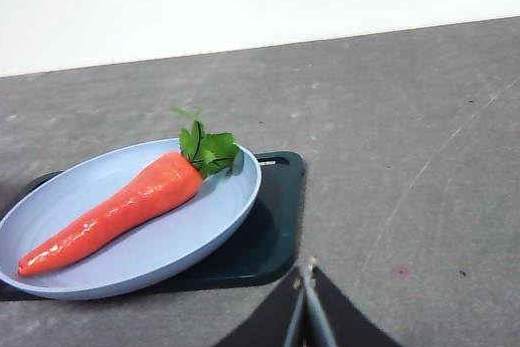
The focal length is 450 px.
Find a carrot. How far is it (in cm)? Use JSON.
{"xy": [113, 215], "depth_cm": 32.2}
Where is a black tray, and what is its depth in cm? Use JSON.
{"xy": [278, 224], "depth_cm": 33.1}
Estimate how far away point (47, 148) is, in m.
0.514
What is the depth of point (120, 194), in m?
0.335
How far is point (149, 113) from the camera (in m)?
0.560
